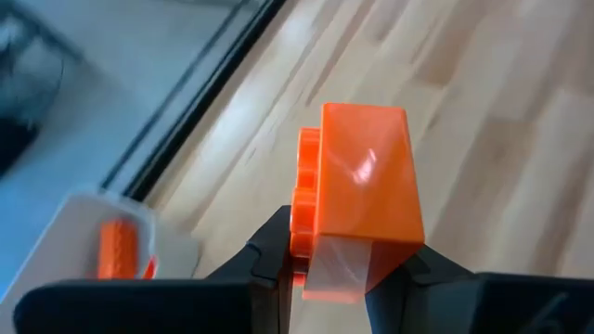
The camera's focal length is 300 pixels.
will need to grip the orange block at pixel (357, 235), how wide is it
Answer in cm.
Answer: 2.9 cm.
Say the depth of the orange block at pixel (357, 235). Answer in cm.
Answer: 6.1 cm.
